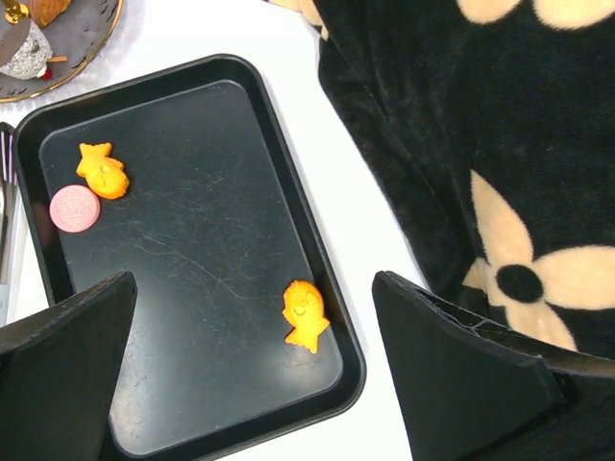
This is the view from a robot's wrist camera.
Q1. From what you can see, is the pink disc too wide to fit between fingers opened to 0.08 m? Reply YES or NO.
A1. NO

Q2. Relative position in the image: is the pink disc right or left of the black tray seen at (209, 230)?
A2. left

